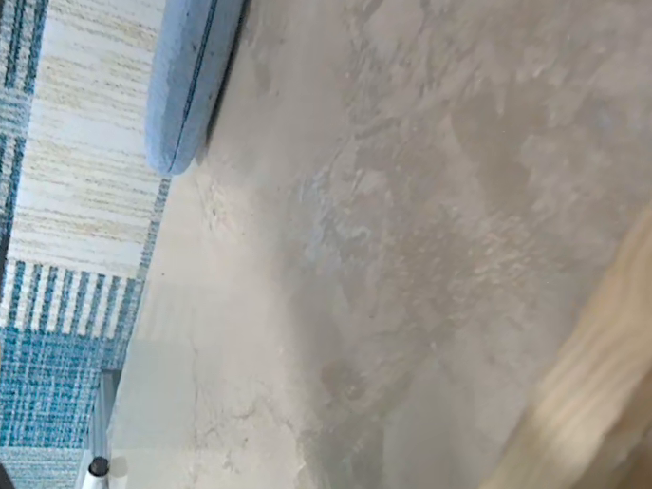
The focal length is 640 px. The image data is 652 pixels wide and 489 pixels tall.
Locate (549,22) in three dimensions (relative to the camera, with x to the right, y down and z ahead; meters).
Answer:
(0.050, -0.046, 0.141)

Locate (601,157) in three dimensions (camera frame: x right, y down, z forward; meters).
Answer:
(0.053, -0.016, 0.123)

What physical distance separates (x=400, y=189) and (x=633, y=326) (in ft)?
0.328

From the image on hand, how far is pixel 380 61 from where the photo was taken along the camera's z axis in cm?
21.2

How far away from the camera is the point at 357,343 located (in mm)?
198

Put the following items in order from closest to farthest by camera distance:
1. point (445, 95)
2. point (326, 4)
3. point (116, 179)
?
point (445, 95)
point (326, 4)
point (116, 179)

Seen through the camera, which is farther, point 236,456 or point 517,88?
point 236,456

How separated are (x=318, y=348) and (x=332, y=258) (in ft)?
0.097

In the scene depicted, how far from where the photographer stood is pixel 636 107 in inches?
4.60

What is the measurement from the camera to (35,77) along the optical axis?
50.9cm

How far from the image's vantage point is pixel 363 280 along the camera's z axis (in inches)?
7.88

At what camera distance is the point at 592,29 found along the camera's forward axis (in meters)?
0.129

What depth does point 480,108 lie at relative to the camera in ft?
0.522

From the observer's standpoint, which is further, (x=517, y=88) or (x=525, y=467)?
(x=517, y=88)

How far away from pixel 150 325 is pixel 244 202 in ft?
0.656

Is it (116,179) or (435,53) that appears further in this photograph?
(116,179)

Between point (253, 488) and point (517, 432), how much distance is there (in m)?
0.170

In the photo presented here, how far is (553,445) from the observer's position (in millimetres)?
103

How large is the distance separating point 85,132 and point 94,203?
0.204 feet

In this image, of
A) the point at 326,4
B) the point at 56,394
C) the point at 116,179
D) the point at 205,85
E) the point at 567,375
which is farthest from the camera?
the point at 56,394

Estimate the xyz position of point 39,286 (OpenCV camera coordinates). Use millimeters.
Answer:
(-261, 37, 597)

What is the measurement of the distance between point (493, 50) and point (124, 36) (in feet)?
1.381

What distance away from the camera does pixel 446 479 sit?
0.491 ft
